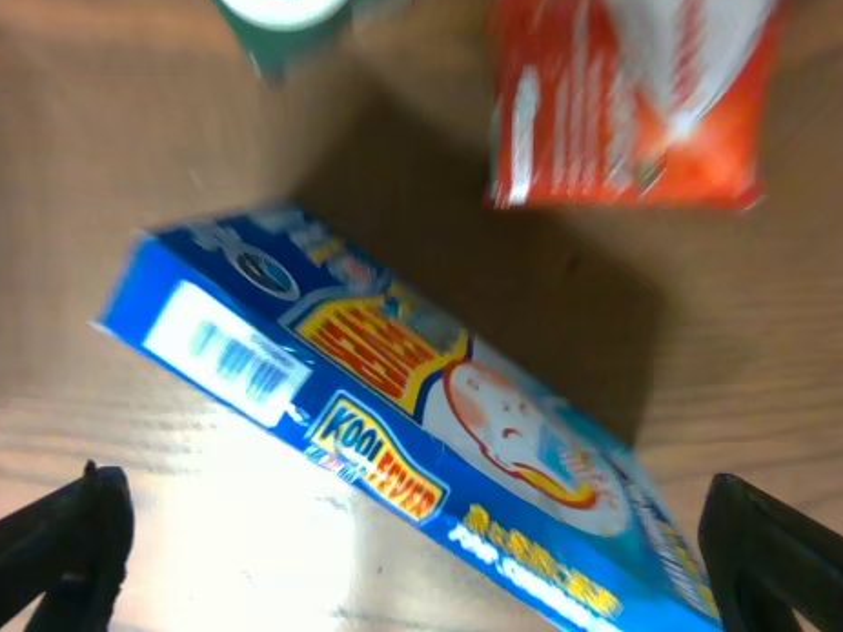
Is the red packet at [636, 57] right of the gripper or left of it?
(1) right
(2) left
(1)
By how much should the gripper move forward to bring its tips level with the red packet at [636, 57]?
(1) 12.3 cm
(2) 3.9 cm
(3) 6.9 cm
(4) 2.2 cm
(1)
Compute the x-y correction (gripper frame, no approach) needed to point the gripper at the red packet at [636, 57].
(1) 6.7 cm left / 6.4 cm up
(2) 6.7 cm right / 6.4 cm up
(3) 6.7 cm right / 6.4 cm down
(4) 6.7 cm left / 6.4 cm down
(2)
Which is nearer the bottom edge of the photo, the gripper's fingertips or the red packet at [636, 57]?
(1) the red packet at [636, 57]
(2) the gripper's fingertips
(2)
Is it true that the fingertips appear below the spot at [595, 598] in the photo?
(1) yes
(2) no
(2)
